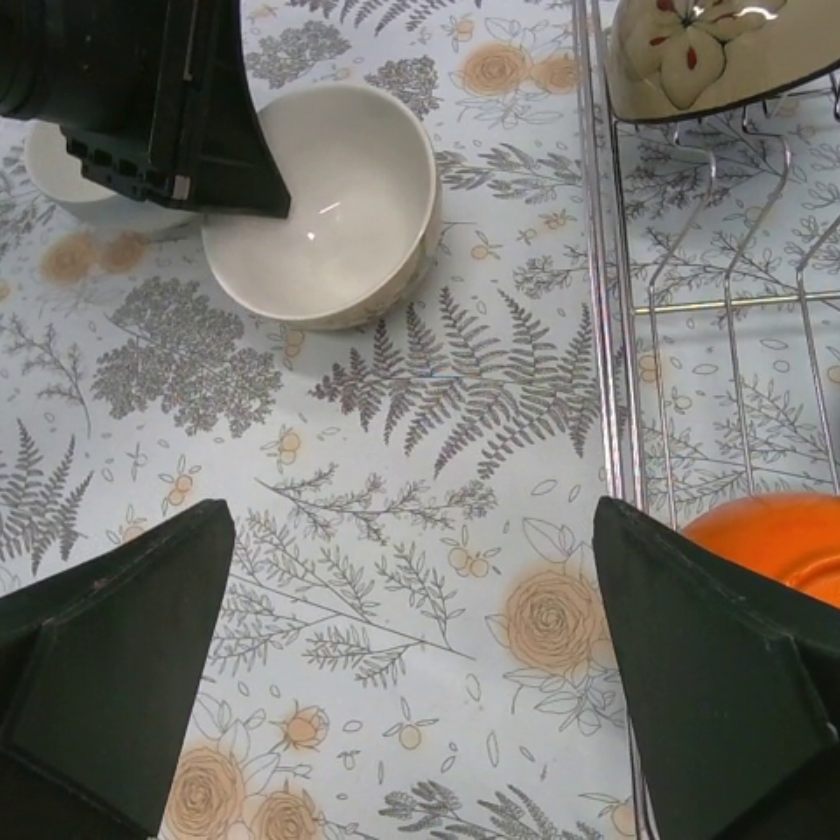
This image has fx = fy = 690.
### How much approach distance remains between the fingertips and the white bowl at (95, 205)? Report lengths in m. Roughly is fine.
0.24

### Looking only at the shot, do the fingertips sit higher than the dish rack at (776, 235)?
no

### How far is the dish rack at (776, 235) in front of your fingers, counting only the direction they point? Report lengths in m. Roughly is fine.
0.20

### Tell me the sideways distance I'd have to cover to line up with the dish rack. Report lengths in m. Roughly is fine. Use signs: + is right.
0.17

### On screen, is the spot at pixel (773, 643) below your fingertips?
yes

